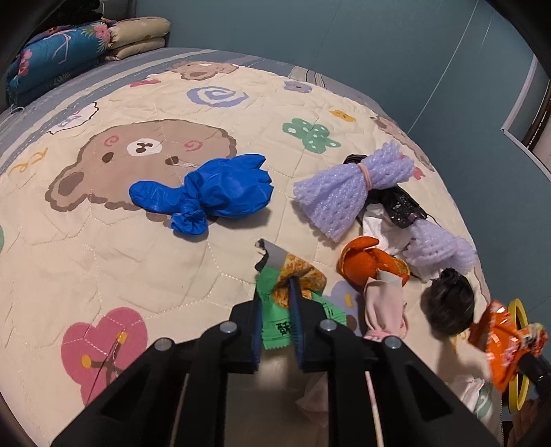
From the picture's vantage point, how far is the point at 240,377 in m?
0.106

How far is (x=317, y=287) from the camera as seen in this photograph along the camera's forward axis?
0.131 metres

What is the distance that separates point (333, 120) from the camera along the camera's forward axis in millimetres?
368

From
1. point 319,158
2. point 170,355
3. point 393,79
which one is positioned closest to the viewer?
point 170,355

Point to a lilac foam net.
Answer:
(347, 192)

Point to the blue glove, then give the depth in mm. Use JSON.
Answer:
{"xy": [210, 192], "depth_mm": 155}

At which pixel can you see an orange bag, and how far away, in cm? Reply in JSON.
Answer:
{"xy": [368, 261], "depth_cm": 16.2}

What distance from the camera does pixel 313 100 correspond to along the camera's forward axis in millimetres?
406

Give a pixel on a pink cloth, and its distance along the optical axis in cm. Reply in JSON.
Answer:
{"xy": [383, 303], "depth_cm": 13.5}

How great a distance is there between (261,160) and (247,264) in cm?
10.7

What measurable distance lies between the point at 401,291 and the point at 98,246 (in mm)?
239

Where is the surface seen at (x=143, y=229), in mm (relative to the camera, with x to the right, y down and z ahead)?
(-106, -4, 148)

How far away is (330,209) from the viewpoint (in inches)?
7.25

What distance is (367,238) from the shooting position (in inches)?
6.83

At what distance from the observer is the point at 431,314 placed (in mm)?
164

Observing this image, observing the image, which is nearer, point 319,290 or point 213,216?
point 319,290

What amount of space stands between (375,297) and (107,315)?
190 millimetres

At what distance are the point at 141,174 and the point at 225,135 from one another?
0.393 ft

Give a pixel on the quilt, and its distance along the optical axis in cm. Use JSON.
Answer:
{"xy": [103, 258], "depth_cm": 12.2}

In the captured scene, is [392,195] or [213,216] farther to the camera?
[392,195]

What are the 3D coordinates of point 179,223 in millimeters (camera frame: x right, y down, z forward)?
(-71, -8, 146)

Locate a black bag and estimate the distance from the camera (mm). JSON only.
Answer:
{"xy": [447, 303], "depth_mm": 145}

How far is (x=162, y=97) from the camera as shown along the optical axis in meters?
0.282
